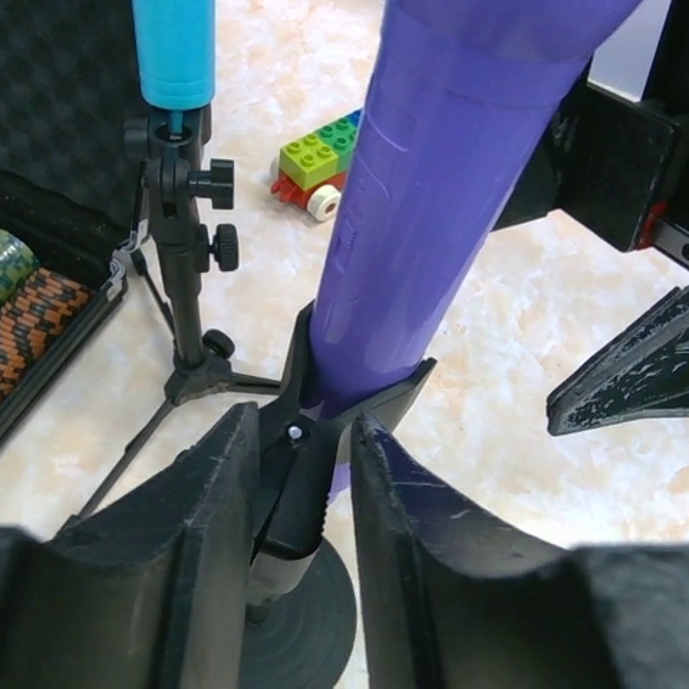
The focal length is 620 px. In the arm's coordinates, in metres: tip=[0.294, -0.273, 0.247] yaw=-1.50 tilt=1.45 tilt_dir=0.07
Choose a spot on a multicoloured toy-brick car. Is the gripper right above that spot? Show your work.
Multicoloured toy-brick car: pixel (320, 151)
Going straight down, the gripper lands at: (297, 439)
Error right in the image ≈ 0.021 m
Error up in the image ≈ 0.305 m
Image right, in the arm's axes = (cos(yaw), sin(yaw)) = (cos(-1.50), sin(-1.50)) = (0.071, -0.997)
Image up, in the arm's axes = (-sin(yaw), cos(yaw)) = (0.997, 0.071)
Move = error right × image right + error up × image up = 0.021 × (0.071, -0.997) + 0.305 × (0.997, 0.071) = (0.306, 0.001) m
Goal = tip + move = (0.294, -0.273) + (0.306, 0.001) = (0.600, -0.272) m
Length of the move = √(0.306² + 0.001²) = 0.306 m
Lined up (within 0.02 m)? 0.306 ≥ 0.02, so no
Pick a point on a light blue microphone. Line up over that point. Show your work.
Light blue microphone: pixel (174, 49)
Going straight down, the gripper lands at: (297, 439)
Error right in the image ≈ -0.051 m
Error up in the image ≈ 0.169 m
Image right, in the arm's axes = (cos(yaw), sin(yaw)) = (cos(-1.50), sin(-1.50)) = (0.071, -0.997)
Image up, in the arm's axes = (-sin(yaw), cos(yaw)) = (0.997, 0.071)
Move = error right × image right + error up × image up = -0.051 × (0.071, -0.997) + 0.169 × (0.997, 0.071) = (0.165, 0.063) m
Goal = tip + move = (0.294, -0.273) + (0.165, 0.063) = (0.459, -0.210) m
Length of the move = √(0.165² + 0.063²) = 0.177 m
Lined up already (within 0.02 m)? 0.177 ≥ 0.02, so no
